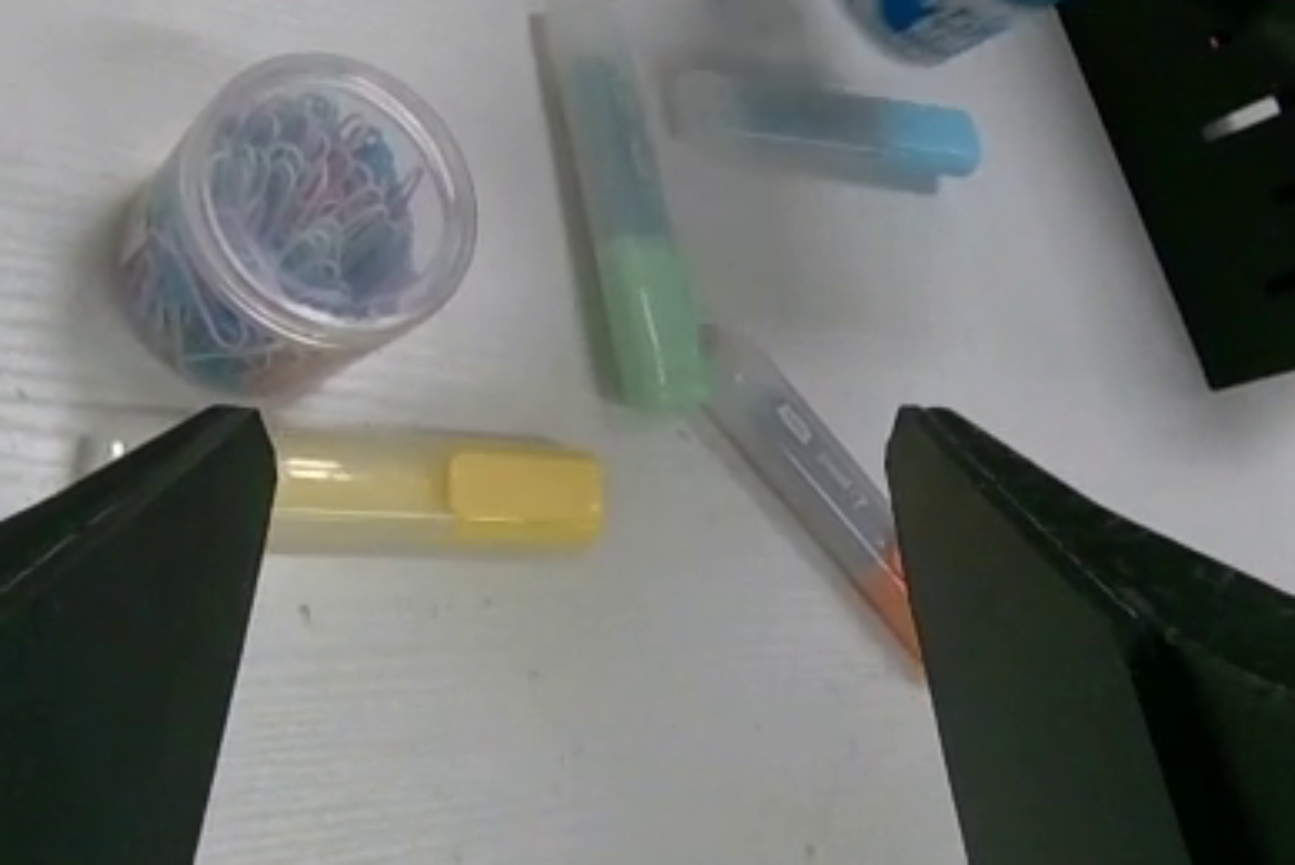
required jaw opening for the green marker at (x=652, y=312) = 2 centimeters
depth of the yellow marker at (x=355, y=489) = 28 centimeters
